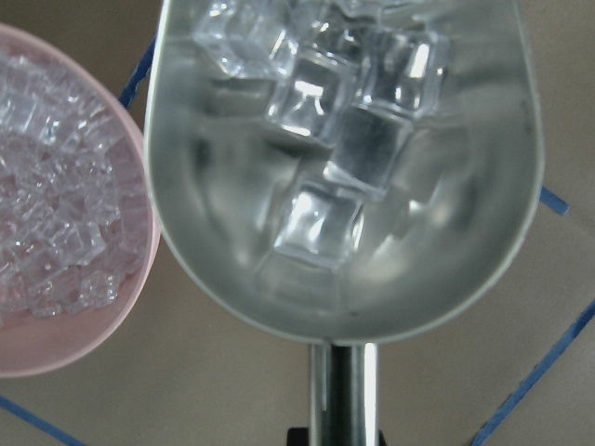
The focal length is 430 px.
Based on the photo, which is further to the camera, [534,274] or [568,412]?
[568,412]

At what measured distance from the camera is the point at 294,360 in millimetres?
359

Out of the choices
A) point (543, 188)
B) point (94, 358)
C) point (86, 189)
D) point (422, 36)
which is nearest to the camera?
point (422, 36)

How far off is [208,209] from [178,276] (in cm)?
23.4

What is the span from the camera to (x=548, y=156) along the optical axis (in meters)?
0.323

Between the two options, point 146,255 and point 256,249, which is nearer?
point 256,249

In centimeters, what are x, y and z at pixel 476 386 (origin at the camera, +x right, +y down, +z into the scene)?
(15.0, 14.0, 36.2)

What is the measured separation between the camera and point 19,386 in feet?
1.205

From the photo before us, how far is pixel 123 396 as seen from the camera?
1.206ft

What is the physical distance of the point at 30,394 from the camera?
0.369 meters

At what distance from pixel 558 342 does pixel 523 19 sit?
0.252m

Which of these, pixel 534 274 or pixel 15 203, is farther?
pixel 534 274

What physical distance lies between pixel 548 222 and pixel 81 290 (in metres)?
0.348

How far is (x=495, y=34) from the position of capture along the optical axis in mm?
131

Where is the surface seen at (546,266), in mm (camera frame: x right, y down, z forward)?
(196, 35, 340)

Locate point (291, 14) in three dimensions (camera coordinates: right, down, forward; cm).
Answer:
(-0.2, -6.7, 14.0)

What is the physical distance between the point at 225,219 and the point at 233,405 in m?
0.289

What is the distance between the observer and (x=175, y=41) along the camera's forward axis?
5.03 inches

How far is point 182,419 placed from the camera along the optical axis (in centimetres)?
37.1

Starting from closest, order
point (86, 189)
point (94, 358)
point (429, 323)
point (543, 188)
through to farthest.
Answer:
1. point (429, 323)
2. point (86, 189)
3. point (543, 188)
4. point (94, 358)

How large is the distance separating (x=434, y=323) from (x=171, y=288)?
0.918ft

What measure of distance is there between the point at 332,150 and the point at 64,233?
0.740ft

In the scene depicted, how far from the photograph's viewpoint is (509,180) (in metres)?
0.111
